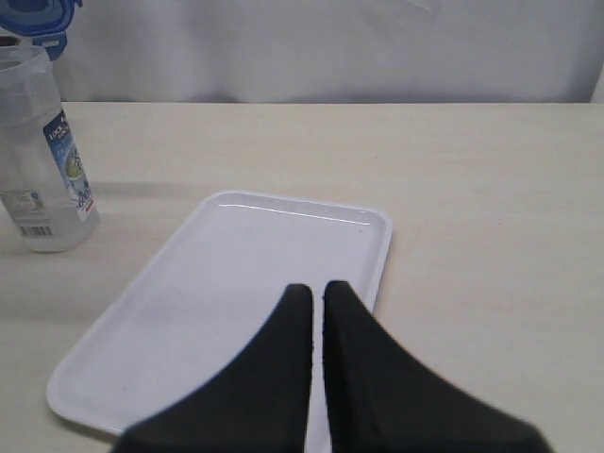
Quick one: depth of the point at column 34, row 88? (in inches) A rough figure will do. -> 14 inches
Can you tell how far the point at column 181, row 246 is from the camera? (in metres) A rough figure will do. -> 0.43 metres
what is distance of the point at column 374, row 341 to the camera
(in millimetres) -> 85 millimetres
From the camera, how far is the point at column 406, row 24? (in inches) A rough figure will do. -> 25 inches
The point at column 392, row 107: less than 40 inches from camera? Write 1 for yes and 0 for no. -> 1
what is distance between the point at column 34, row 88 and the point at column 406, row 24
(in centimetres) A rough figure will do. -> 46 centimetres
